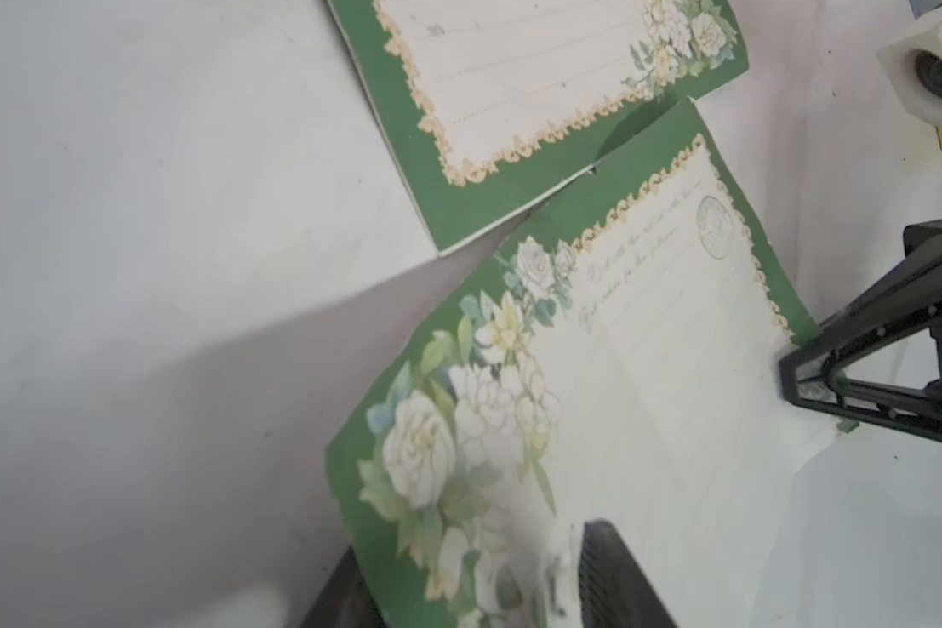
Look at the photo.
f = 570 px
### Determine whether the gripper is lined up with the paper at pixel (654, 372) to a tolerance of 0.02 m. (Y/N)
N

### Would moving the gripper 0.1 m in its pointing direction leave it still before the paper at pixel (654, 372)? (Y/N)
N

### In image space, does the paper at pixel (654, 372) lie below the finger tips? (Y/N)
N

